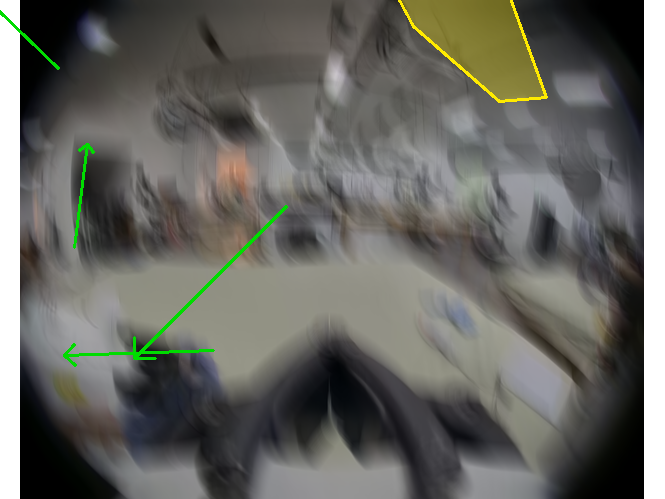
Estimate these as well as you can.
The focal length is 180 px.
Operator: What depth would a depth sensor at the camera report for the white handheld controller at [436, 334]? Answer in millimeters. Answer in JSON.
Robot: {"result_mm": 377}
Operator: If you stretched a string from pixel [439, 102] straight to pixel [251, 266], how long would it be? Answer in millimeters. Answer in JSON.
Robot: {"result_mm": 7886}
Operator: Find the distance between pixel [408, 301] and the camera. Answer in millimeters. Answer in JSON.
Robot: {"result_mm": 564}
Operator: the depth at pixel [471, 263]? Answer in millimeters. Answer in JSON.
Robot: {"result_mm": 2603}
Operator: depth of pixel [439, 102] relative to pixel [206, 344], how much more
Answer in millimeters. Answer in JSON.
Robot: {"result_mm": 4226}
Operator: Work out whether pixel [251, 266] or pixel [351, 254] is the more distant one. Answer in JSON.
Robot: {"result": "pixel [351, 254]"}
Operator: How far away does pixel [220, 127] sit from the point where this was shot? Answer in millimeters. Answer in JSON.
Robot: {"result_mm": 4077}
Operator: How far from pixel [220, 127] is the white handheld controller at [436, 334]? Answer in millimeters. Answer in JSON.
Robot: {"result_mm": 6438}
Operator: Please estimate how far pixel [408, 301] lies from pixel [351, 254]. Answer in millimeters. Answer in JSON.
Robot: {"result_mm": 512}
